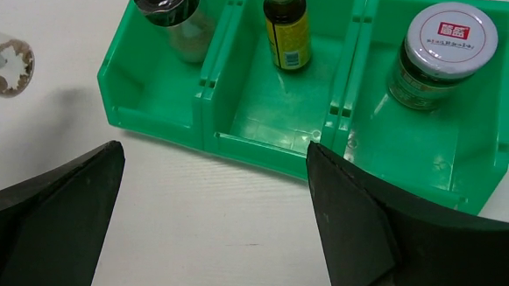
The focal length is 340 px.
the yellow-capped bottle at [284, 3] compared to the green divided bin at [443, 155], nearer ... The yellow-capped bottle.
